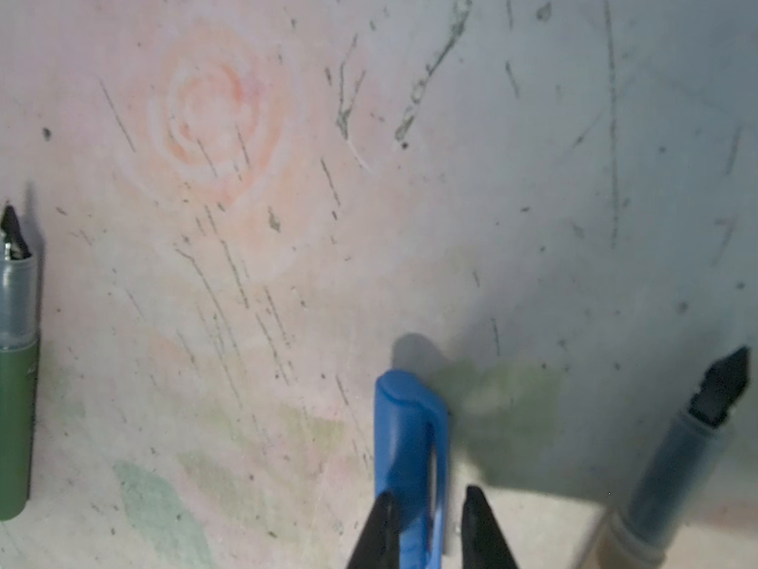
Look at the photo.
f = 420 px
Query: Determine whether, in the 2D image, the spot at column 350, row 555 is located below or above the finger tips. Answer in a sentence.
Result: The spot at column 350, row 555 appears below the finger tips in the 2D image.
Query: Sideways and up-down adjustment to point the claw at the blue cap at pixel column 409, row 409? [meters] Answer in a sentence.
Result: Shift it 0.003 meters left and 0.018 meters up.
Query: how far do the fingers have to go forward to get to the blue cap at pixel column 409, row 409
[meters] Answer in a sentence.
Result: The blue cap at pixel column 409, row 409 is 0.009 meters ahead.
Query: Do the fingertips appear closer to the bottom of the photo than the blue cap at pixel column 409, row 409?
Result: Yes.
